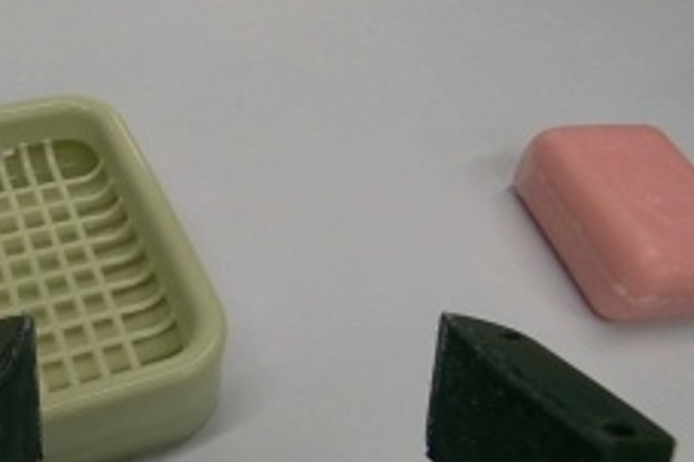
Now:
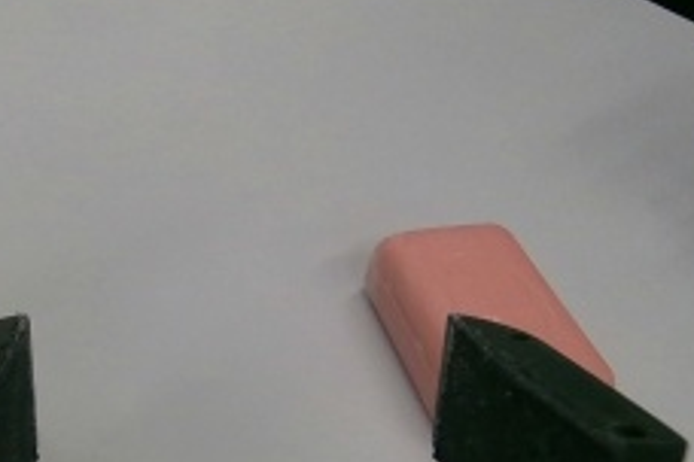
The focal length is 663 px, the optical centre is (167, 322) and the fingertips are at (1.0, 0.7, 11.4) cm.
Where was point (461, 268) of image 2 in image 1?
[618, 164]
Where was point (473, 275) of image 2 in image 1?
[631, 170]
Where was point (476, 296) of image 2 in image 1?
[636, 190]
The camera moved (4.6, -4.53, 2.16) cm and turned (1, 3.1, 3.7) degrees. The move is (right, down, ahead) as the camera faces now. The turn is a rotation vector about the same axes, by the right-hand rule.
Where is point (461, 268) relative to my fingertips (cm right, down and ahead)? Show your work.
Same point in image 1: (618, 164)
Lens distortion: small
Corrected for the turn = (618, 164) rotated by (-1, -3.1, -3.7) degrees = (555, 155)
Parallax in y = 155 - 268 = -113 px
Pixels from centre = 155 - 322 = -167 px
Depth = (focal length * move down - pixels from centre * move ahead) / parallax = (663 * (-4.53) - (-167) * 2.16) / (-113) = (-3003.39 - (-360.72)) / (-113) = -2642.67 / (-113) = 23.4 cm
Right of the camera = (x - centre x) * depth / focal length = (461 - 167) * 23.4 / 663 = 10.4 cm
Down from the camera = (y - centre y) * depth / focal length = (268 - 322) * 23.4 / 663 = -1.9 cm
Offset = (right, down, depth) - fingertips = (10.4, -1.9, 23.4) - (1.0, 0.7, 11.4) = (9.4, -2.6, 12.0) cm
Between the fingers? no
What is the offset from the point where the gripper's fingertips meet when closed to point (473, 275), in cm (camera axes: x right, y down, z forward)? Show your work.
Same point in image 1: (631, 170)
Lens distortion: small
Corrected for the turn = (631, 170) rotated by (-1, -3.1, -3.7) degrees = (568, 160)
Parallax in y = 160 - 275 = -115 px
Pixels from centre = 160 - 322 = -162 px
Depth = (focal length * move down - pixels from centre * move ahead) / parallax = (663 * (-4.53) - (-162) * 2.16) / (-115) = (-3003.39 - (-349.92)) / (-115) = -2653.47 / (-115) = 23.1 cm
Right of the camera = (x - centre x) * depth / focal length = (473 - 167) * 23.1 / 663 = 10.7 cm
Down from the camera = (y - centre y) * depth / focal length = (275 - 322) * 23.1 / 663 = -1.6 cm
Offset = (right, down, depth) - fingertips = (10.7, -1.6, 23.1) - (1.0, 0.7, 11.4) = (9.7, -2.3, 11.7) cm
Between the fingers? no
